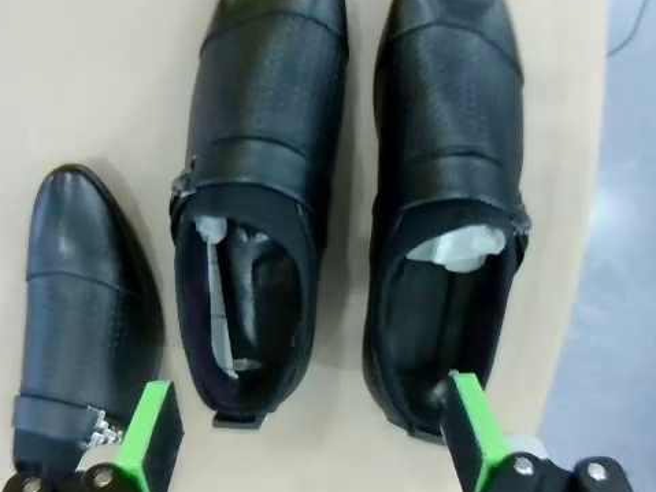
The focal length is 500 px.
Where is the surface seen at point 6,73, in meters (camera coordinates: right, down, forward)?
(-0.228, -0.124, 0.287)

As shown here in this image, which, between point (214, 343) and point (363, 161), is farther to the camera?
point (363, 161)

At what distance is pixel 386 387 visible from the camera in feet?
0.753

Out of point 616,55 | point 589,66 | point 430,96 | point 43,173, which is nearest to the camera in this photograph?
point 430,96

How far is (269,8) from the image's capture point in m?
0.240

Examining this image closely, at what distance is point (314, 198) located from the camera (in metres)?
0.224

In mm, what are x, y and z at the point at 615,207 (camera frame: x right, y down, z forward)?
(762, -101, 1164)

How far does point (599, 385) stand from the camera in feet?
4.160

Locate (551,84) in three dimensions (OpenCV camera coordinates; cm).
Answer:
(14.2, -10.2, 28.3)

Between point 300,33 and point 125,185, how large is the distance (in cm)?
15.1

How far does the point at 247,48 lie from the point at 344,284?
15.4cm

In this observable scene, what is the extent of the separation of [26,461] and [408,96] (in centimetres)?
29.8

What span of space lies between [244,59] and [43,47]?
0.545 feet

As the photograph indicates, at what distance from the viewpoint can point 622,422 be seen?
129.4 centimetres

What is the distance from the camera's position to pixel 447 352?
24.8cm

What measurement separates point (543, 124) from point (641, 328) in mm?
1258

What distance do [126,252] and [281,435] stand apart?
16.7 centimetres

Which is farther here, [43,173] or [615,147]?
[615,147]

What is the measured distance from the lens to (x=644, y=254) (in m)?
1.187

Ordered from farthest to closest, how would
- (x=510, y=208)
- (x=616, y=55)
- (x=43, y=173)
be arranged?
(x=616, y=55)
(x=43, y=173)
(x=510, y=208)

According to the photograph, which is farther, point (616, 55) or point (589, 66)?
point (616, 55)

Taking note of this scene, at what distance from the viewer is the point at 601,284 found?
1.207 meters

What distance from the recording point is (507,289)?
0.765 feet
